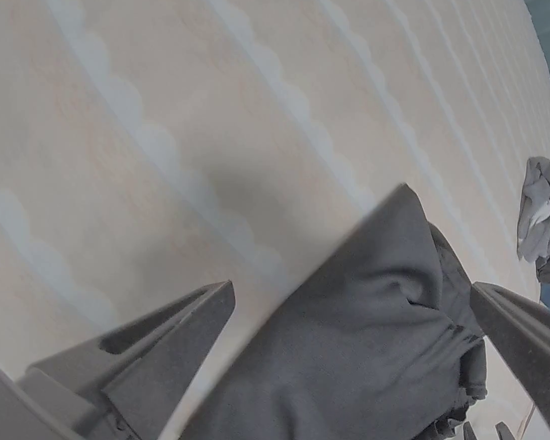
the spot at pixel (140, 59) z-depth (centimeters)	11
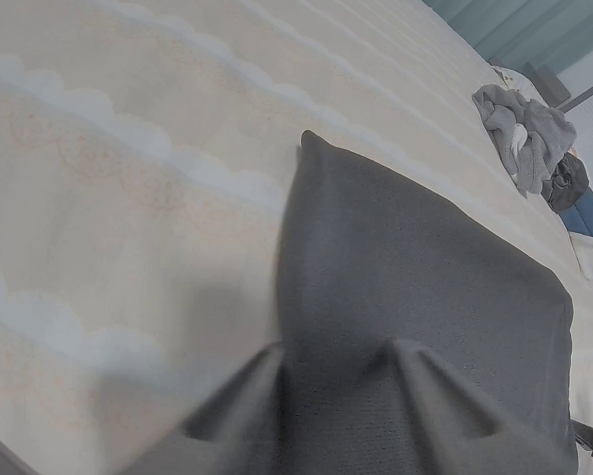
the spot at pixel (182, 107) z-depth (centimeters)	11
